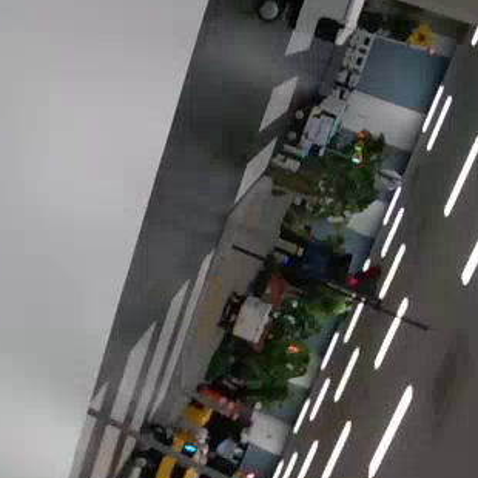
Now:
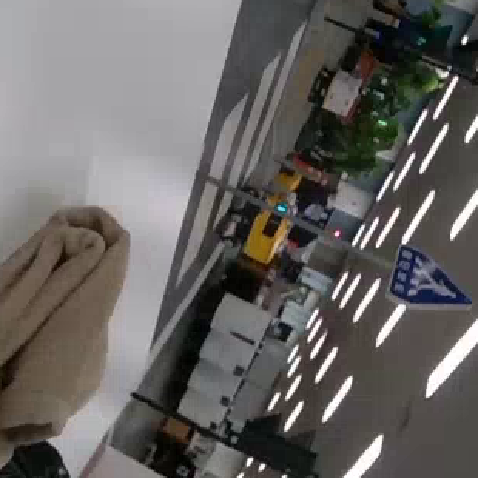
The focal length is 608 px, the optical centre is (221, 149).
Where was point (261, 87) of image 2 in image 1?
[168, 316]
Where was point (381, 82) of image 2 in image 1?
[292, 306]
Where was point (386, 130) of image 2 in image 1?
[298, 355]
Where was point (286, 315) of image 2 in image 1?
out of view
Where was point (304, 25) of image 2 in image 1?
[212, 254]
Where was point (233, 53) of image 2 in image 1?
[140, 284]
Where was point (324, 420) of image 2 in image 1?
out of view
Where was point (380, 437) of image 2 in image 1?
out of view
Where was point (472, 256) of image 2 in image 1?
out of view
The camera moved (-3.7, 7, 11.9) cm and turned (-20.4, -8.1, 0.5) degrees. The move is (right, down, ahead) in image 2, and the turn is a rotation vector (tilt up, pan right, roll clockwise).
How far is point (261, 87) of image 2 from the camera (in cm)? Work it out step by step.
Match in image 1: (168, 316)
Lens distortion: small
With the camera's turn undone = (168, 316) rotated by (20.4, 8.1, -0.5) degrees = (256, 95)
Parallax in y = 95 - 87 = 8 px, too small to triangulate
Estimated depth ~ 591.8 cm
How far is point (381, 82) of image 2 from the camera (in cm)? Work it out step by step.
Match in image 1: (292, 306)
Lens distortion: small
With the camera's turn undone = (292, 306) rotated by (20.4, 8.1, -0.5) degrees = (379, 86)
Parallax in y = 86 - 82 = 4 px, too small to triangulate
Estimated depth ~ 1269.5 cm
